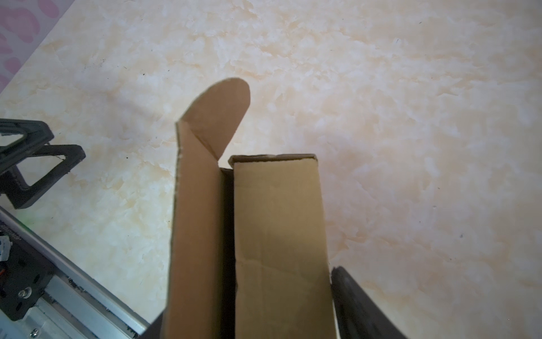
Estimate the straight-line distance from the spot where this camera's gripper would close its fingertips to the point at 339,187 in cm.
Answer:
18.7

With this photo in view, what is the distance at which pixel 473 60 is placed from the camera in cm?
27.4

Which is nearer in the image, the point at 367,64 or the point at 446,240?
the point at 446,240

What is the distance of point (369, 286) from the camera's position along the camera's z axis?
8.76 inches

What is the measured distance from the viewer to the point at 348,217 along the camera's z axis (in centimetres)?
24.3

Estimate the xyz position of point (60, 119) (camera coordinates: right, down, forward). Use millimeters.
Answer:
(-370, -85, 336)

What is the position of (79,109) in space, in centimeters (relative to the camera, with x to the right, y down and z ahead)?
(-33.8, -10.2, 33.7)

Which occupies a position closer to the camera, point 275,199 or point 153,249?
point 275,199

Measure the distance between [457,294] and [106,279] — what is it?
1.434 ft

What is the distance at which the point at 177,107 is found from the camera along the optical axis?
31.3 cm

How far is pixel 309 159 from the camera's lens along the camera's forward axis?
3.66 inches

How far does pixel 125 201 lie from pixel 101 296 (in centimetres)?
11.9

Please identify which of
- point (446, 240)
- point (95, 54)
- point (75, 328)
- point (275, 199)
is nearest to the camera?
point (275, 199)

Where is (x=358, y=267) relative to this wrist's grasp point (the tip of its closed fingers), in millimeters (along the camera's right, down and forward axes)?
(108, 59, 134)

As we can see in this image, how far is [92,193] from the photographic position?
0.963 ft

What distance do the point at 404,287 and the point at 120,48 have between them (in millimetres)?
576

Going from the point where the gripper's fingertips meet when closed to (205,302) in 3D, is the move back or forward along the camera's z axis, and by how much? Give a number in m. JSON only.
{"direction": "back", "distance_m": 0.024}

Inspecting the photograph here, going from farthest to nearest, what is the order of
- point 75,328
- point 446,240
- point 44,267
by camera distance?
point 44,267 > point 75,328 > point 446,240

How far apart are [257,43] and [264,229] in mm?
332

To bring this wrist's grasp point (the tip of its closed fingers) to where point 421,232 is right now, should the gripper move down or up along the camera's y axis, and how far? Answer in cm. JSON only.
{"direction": "down", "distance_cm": 2.0}

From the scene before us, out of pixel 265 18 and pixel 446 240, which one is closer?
pixel 446 240

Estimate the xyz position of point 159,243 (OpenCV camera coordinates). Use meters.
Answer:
(-0.152, 0.094, 0.263)

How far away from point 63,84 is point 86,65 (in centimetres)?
5.3

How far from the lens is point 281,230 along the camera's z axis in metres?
0.09

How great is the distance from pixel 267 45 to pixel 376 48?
0.17m

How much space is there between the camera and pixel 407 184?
244mm

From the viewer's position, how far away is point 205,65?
12.89 inches
